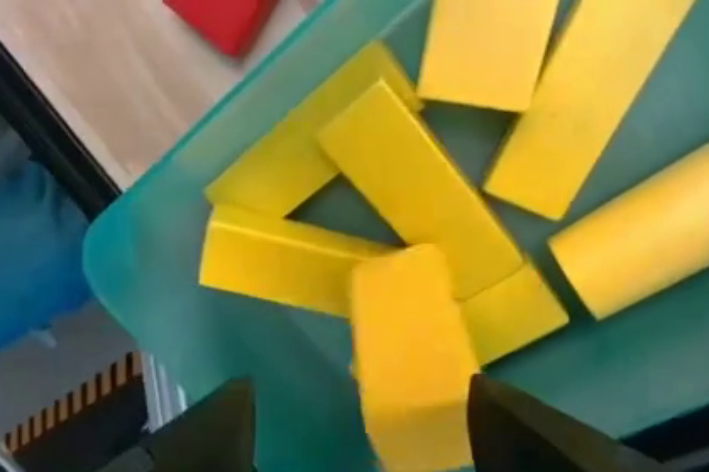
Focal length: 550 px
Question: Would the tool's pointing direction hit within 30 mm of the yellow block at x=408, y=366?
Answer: yes

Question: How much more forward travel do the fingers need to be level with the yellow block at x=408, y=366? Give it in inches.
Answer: Roughly 1.1 in.

